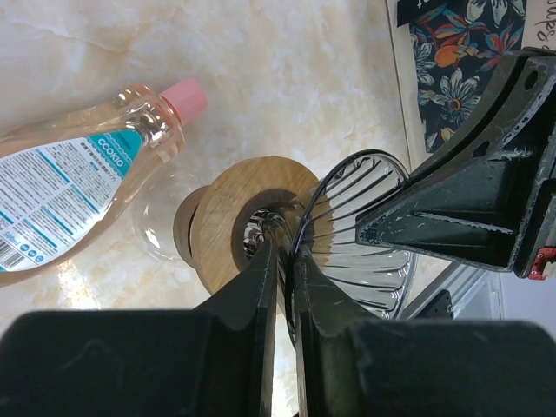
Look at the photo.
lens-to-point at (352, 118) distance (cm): 44.6
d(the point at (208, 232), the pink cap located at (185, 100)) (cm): 14.1
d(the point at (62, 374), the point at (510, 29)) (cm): 49.7
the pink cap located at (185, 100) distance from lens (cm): 27.3
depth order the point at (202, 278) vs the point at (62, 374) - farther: point at (202, 278)
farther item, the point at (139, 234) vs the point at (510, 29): point at (510, 29)
